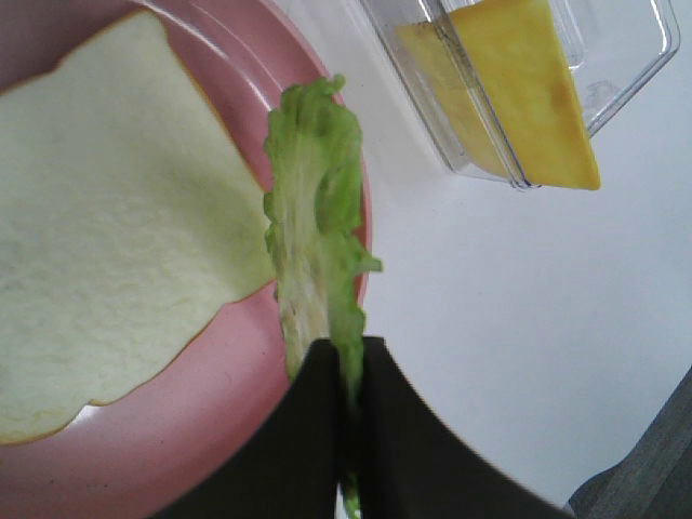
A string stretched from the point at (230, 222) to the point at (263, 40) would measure 68 mm.
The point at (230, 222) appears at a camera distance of 194 mm.
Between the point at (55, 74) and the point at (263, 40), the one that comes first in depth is the point at (55, 74).
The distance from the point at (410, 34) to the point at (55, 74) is 137 mm.
